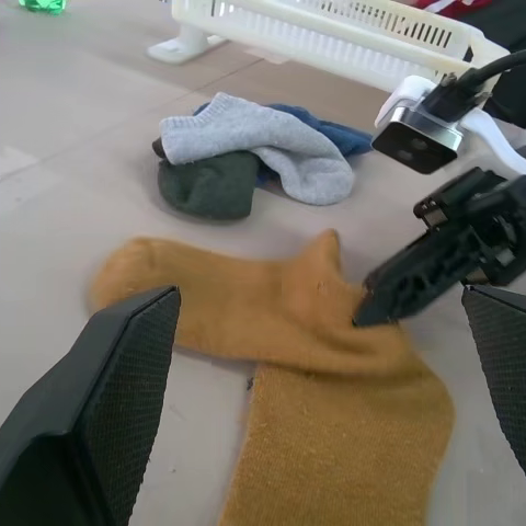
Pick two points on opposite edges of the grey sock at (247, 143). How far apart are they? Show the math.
Real span ≈ 15.3 cm
Endpoints: (165, 119), (353, 174)
Span in the image = √((353 − 165)² + (174 − 119)²) = 196 px
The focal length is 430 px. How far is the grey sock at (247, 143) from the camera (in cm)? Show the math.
Depth = focal length × real span ÷ span in the image = 430 × 15.3 ÷ 196 = 33.6 cm
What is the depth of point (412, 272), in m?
0.234
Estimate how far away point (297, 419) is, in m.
0.192
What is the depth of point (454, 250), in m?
0.233
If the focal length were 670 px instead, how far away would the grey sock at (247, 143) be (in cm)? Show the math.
Depth = focal length × real span ÷ span in the image = 670 × 15.3 ÷ 196 = 52.3 cm
